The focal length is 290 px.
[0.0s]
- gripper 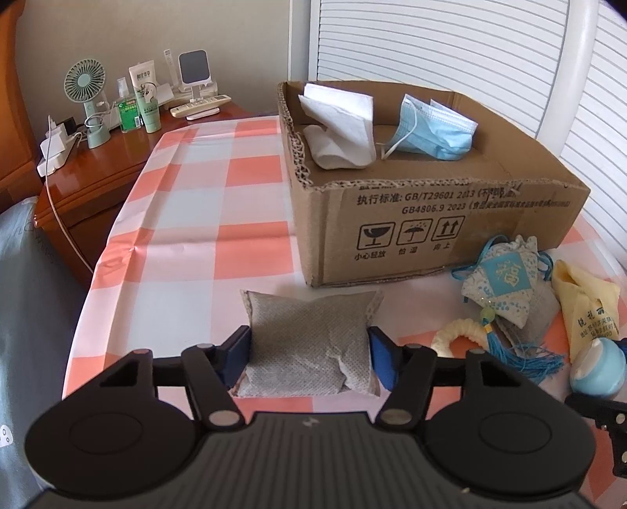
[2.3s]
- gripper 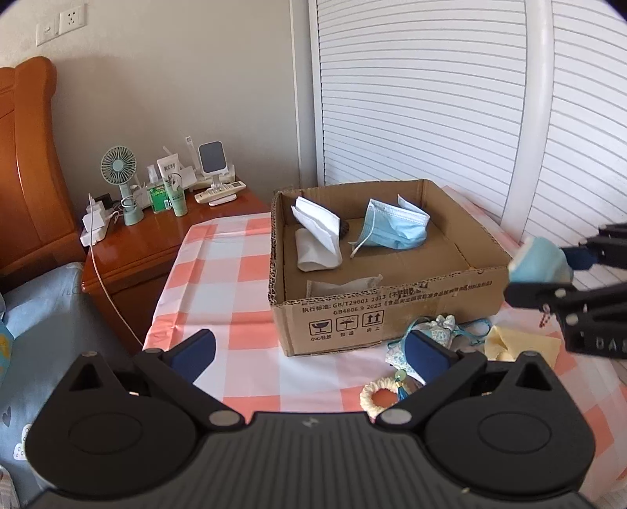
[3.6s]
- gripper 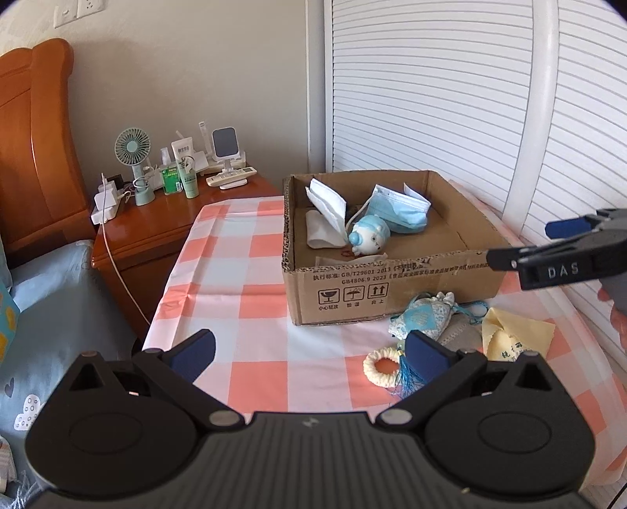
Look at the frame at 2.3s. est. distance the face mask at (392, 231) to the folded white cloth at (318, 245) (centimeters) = 10.3
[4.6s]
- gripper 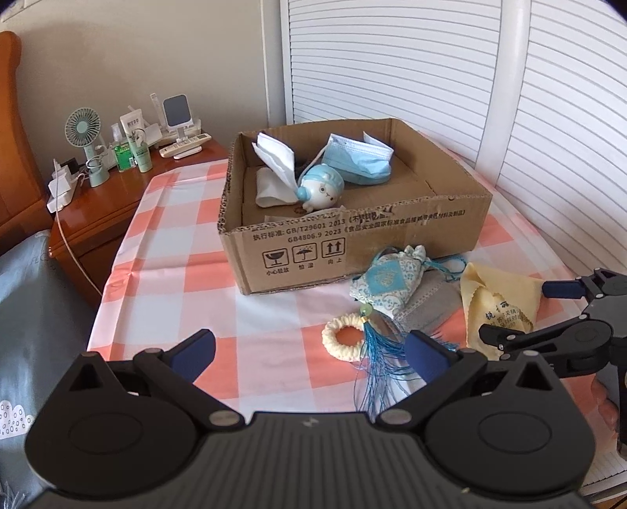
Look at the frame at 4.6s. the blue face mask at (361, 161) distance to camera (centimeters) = 35.9
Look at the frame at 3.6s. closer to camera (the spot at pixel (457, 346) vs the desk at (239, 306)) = spot at pixel (457, 346)
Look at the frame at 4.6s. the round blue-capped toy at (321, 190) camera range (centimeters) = 30.0
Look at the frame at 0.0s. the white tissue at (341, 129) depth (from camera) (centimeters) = 24.4
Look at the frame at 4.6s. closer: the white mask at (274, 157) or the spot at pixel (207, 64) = white mask at (274, 157)
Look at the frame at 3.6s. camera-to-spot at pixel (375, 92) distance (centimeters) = 73.9
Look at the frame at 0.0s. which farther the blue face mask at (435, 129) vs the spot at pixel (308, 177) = blue face mask at (435, 129)
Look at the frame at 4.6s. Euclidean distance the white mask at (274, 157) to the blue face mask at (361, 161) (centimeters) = 11.2
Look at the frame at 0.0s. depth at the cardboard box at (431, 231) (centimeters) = 16.4
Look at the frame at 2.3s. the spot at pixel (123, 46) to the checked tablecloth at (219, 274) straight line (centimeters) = 80.8
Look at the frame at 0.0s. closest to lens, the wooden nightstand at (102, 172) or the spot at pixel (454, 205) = spot at pixel (454, 205)
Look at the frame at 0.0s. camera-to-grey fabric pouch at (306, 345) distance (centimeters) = 13.3
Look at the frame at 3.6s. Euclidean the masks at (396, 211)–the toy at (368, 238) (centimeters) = 9.6
